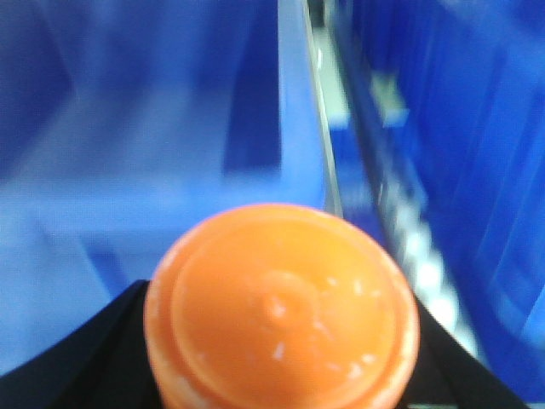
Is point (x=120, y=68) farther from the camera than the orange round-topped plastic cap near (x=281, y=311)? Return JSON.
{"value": true}
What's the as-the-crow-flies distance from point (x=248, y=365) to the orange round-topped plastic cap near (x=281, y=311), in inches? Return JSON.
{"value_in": 0.4}
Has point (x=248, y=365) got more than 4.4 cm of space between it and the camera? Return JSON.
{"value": true}
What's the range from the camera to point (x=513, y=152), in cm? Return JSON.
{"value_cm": 29.3}
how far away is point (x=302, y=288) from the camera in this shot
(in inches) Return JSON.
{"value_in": 3.2}
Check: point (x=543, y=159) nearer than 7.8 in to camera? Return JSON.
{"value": false}
